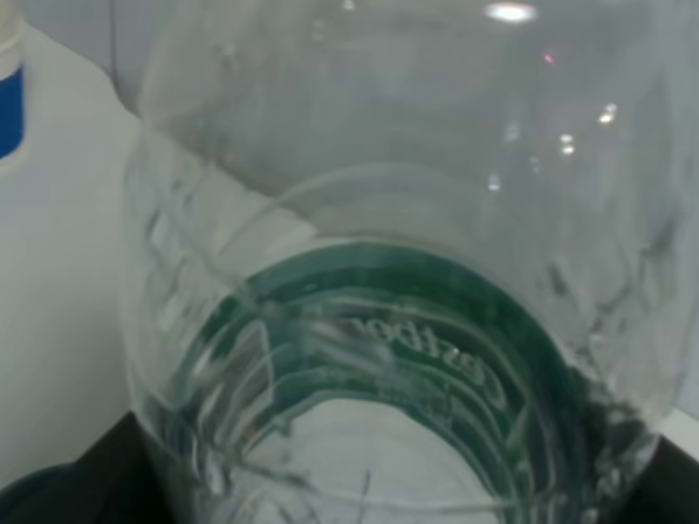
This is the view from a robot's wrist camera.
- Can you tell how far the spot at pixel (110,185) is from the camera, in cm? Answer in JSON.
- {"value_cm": 50.0}
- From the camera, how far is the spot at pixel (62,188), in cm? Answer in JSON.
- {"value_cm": 48.3}
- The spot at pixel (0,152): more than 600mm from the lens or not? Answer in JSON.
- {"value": false}
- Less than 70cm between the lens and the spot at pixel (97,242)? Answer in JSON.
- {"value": true}
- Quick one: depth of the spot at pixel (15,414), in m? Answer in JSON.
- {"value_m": 0.366}
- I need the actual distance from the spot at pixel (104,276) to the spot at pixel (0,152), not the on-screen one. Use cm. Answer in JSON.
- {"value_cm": 12.4}
